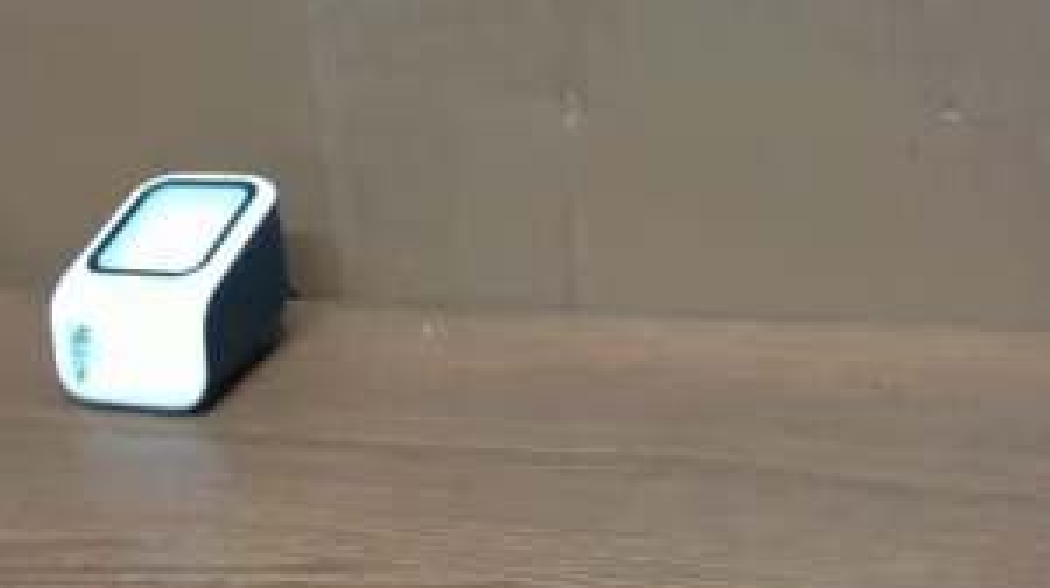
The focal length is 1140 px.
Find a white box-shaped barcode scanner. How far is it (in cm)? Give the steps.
Location: (169, 299)
Edges: (57, 294), (288, 294)
Size in pixels = 288 - 57 = 231 px
Actual size: about 11.9 cm
Distance = focal length * actual size / size in pixels = 1140 * 11.9 / 231 = 58.7 cm
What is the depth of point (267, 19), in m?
0.634
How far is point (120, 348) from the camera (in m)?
0.563
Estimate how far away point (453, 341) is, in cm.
62.8
